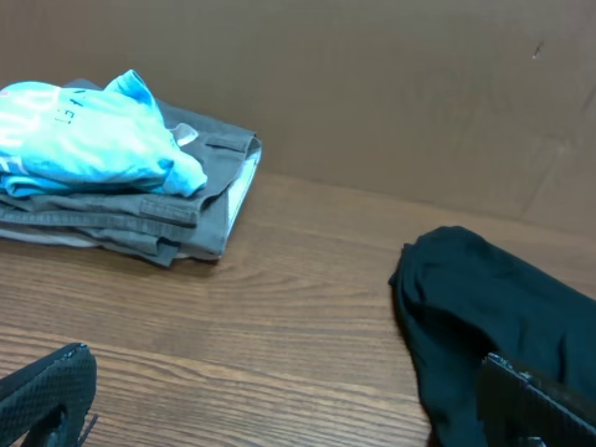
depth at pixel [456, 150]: 59.0 centimetres
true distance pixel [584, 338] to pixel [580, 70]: 36.5 centimetres
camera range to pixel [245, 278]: 38.8 centimetres
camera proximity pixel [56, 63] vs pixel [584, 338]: pixel [584, 338]
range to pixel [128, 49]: 53.4 centimetres
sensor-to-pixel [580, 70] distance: 52.6 centimetres
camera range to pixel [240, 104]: 56.6 centimetres
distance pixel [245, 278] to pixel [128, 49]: 36.8 centimetres
